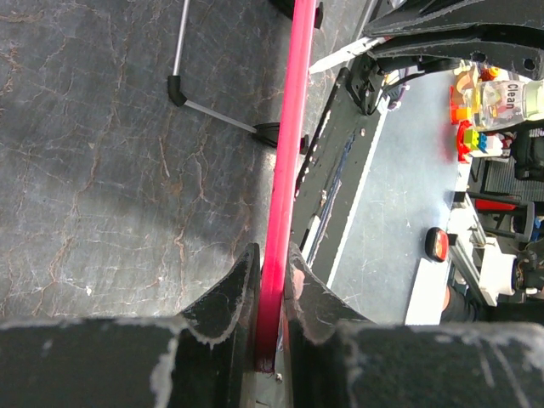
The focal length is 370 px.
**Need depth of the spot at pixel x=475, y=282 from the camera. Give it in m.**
0.964 m

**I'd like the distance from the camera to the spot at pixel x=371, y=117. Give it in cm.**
56.3 cm

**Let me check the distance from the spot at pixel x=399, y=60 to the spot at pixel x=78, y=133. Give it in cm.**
43.9 cm

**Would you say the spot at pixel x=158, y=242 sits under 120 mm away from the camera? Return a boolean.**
false

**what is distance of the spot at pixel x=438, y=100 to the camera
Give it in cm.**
77.5 cm

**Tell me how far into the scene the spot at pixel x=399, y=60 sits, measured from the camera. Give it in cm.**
52.0 cm

